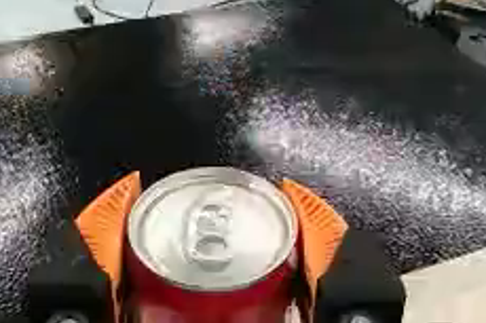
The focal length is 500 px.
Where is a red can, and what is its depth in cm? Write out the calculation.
Pixel: (210, 231)
Edges: (138, 316), (286, 316)
Apparent span = 286 − 138 = 148 px
Physical span ≈ 4.8 cm
Depth = focal length × physical span ÷ apparent span = 500 × 4.8 ÷ 148 = 16.2 cm
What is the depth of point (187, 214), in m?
0.170
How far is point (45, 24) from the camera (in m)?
2.116
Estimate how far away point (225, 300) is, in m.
0.150
